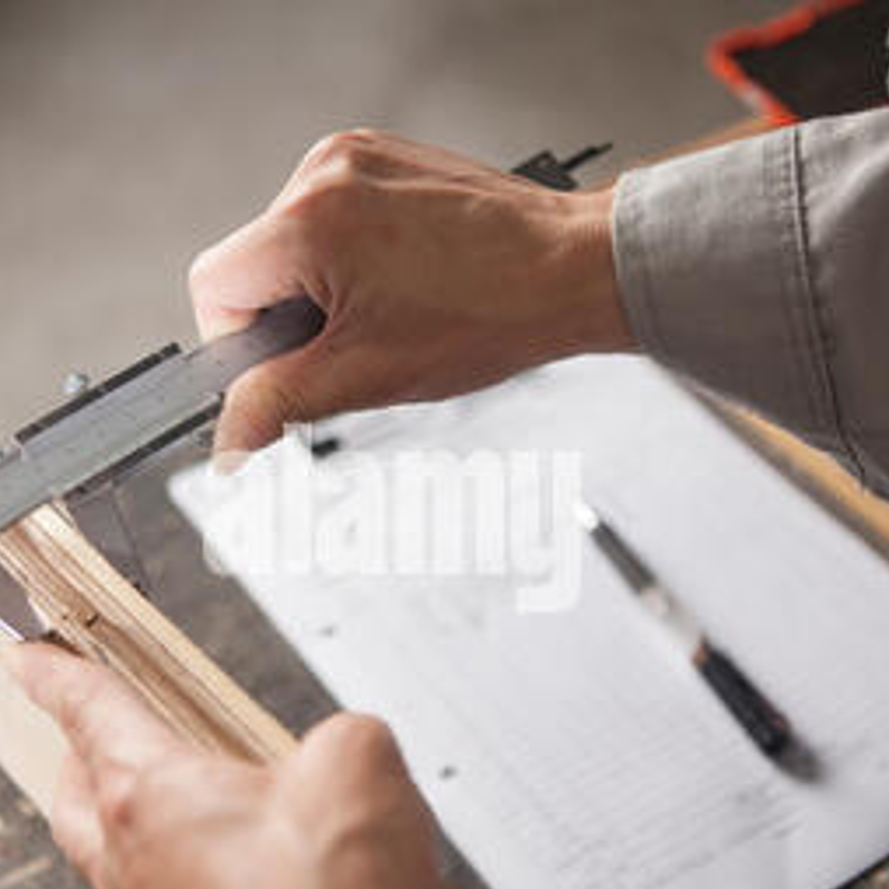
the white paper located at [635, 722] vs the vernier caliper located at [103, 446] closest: vernier caliper
